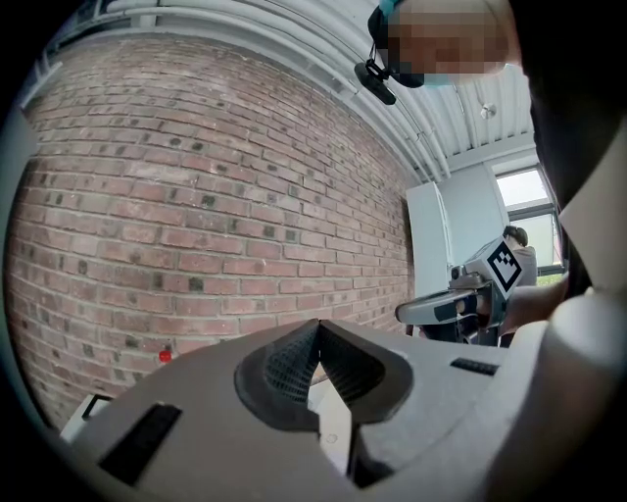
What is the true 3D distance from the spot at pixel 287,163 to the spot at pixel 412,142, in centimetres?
~158.2cm
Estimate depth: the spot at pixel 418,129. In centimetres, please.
~109.3cm
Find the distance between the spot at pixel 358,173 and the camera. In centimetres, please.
~83.6cm
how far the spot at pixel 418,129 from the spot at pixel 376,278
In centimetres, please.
~159.3cm
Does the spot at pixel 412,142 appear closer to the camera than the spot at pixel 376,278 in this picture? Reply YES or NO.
NO
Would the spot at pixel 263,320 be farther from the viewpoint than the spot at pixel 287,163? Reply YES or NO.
NO
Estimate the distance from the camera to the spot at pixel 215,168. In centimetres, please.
~37.6cm
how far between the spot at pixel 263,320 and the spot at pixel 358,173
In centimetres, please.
~91.0cm
